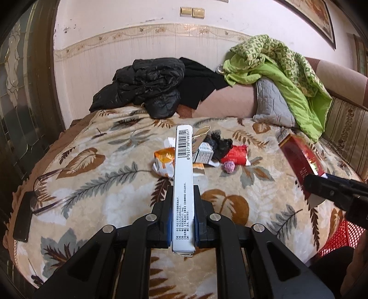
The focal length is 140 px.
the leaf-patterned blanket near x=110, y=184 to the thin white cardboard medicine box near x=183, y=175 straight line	10.0 inches
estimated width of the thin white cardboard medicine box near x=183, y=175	0.6 inches
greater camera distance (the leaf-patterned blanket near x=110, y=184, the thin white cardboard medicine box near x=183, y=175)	the leaf-patterned blanket
